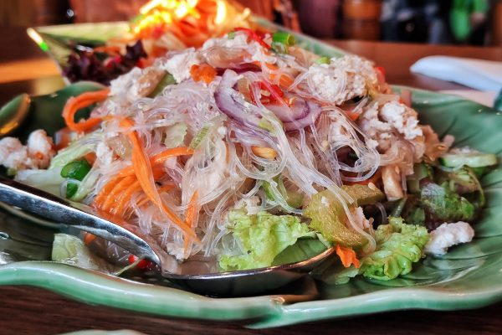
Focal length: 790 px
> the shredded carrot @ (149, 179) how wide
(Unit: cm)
about 0.6 centimeters
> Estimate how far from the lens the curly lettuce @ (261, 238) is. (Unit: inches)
about 12.6 inches
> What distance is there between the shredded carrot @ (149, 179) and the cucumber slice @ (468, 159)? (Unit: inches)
about 6.1 inches
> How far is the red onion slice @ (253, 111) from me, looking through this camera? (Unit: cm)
about 35.2 centimeters
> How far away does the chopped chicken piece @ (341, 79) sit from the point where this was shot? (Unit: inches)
about 14.4 inches
